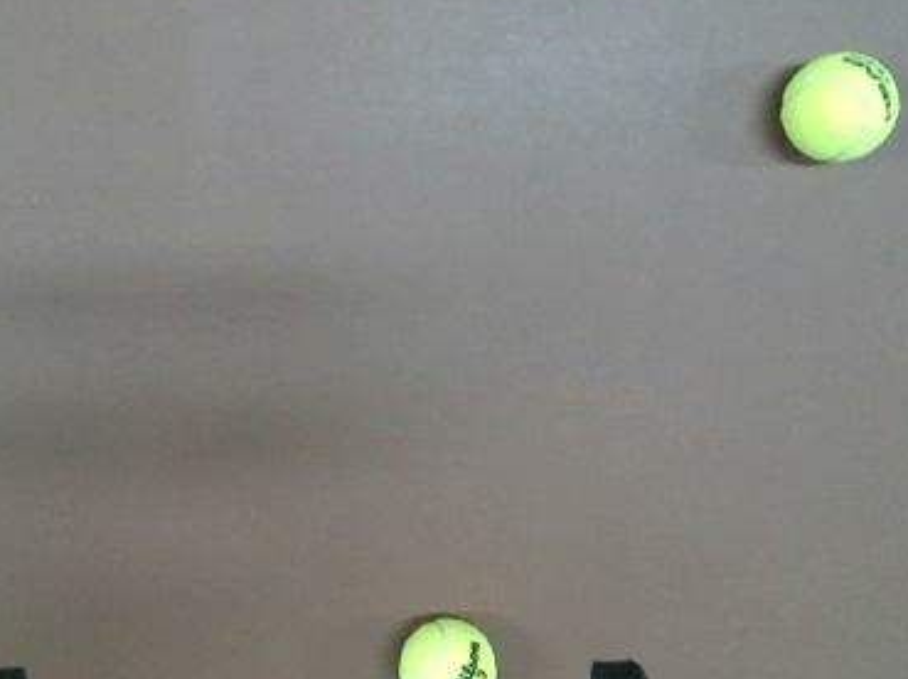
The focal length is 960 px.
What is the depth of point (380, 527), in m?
0.686
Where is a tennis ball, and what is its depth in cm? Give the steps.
Pixel: (842, 99)
Edge pixels: (802, 68), (877, 143)
Span in the image = √((877 - 802)² + (143 - 68)²) = 106 px
Real span ≈ 6.4 cm
Depth = focal length · real span / span in the image = 960 · 6.4 / 106 = 58.0 cm
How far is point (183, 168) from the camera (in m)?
0.636
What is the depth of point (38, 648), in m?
0.707
